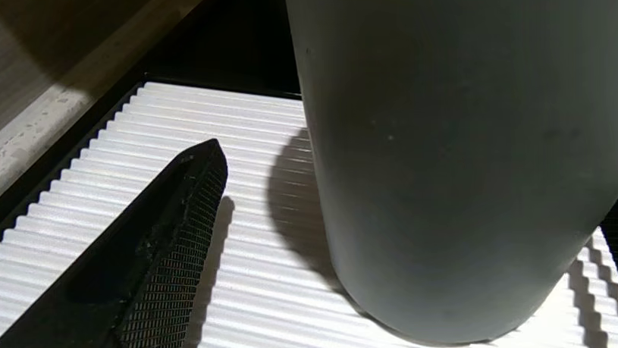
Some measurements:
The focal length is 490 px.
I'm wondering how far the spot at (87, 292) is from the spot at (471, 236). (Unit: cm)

6.0 centimeters.

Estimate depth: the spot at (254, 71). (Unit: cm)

19.6 centimeters.

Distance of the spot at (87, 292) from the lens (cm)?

7.8 centimeters.

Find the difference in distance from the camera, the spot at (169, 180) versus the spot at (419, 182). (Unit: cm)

3.2 centimeters.

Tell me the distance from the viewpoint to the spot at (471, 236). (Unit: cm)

7.7 centimeters.

